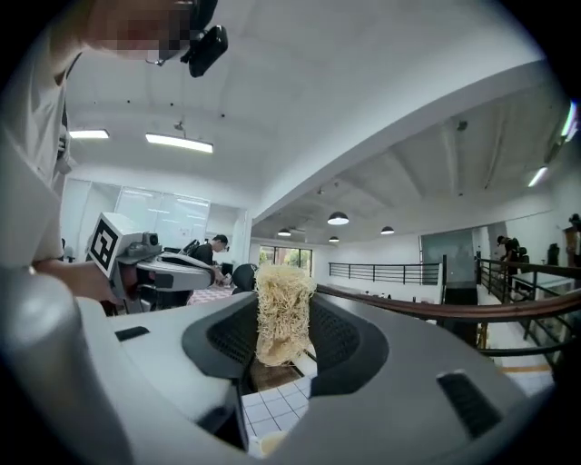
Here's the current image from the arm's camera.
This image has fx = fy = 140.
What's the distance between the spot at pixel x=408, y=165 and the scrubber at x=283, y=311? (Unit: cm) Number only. 471.0
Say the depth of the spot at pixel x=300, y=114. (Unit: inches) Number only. 76.8
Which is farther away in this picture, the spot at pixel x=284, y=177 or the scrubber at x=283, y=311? spot at pixel x=284, y=177
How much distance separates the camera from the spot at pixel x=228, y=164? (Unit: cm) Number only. 315.7
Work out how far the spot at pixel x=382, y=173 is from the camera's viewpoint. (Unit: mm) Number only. 3418
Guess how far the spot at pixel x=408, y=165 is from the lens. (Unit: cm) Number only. 288.9
